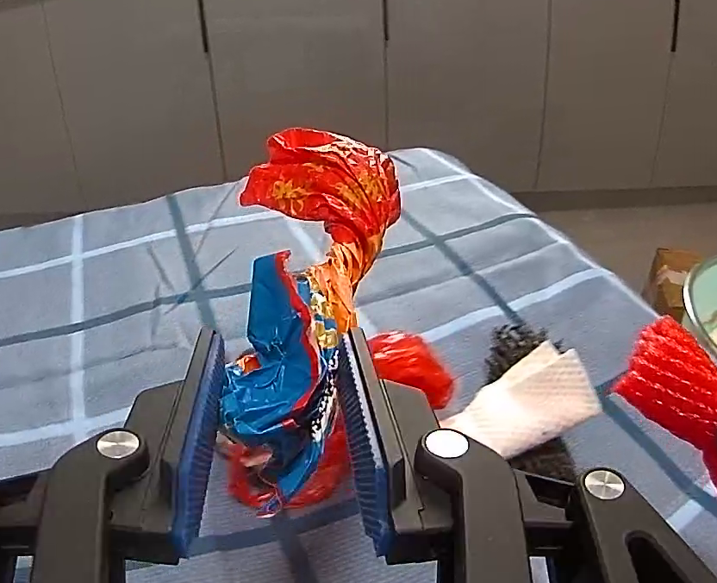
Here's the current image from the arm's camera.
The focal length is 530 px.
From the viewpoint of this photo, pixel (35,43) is 106.7 cm away.
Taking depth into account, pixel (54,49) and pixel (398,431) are 140.3 cm apart.
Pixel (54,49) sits 108.3 cm from the camera.
